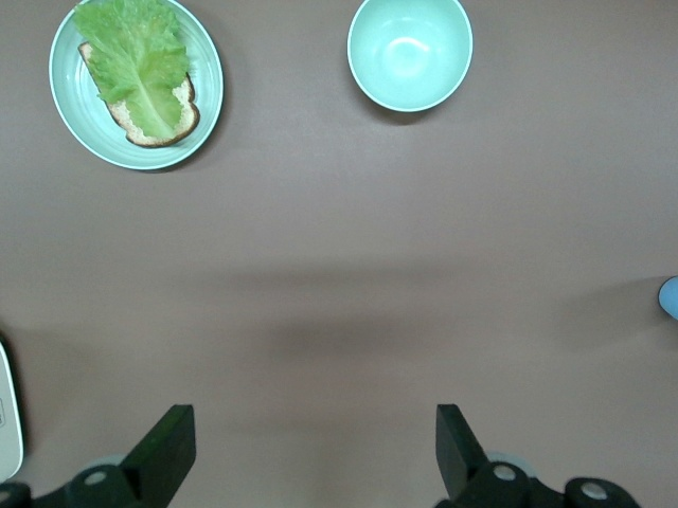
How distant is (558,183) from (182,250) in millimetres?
491

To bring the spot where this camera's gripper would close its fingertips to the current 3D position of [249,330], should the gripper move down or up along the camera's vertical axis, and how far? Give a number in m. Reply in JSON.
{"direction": "down", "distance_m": 0.035}

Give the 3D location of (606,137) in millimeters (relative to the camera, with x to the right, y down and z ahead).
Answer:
(330, -152, 509)

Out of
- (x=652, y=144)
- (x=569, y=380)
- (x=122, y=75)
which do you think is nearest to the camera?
(x=122, y=75)

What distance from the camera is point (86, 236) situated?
0.53 metres

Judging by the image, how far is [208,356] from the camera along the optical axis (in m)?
0.56

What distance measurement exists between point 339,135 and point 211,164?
0.539 ft

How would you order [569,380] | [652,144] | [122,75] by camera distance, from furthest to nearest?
[569,380]
[652,144]
[122,75]

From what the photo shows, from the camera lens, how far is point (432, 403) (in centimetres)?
57.4

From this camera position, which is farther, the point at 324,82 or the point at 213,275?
the point at 213,275

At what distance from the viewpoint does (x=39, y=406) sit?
57.4 cm

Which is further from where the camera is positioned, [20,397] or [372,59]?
[20,397]

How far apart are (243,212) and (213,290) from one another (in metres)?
0.11

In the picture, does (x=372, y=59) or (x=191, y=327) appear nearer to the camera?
(x=372, y=59)

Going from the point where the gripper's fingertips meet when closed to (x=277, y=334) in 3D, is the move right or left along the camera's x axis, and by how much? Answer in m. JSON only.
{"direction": "left", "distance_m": 0.078}

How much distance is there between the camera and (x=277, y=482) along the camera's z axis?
597mm

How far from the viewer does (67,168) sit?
1.686ft

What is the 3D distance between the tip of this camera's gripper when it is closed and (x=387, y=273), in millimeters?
384

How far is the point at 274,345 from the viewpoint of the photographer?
1.829 feet

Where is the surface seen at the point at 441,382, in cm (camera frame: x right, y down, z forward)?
(13.7, 17.2, 56.9)

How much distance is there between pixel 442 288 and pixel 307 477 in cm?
33.9

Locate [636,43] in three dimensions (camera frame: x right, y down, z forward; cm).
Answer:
(35.2, -25.8, 48.9)

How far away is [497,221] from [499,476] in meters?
0.47

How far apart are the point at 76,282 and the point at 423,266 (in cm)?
45.9

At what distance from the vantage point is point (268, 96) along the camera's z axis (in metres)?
0.50

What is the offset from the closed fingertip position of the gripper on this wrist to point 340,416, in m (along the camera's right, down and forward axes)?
(0.008, 0.160, 0.413)

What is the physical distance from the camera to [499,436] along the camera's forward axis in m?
0.58
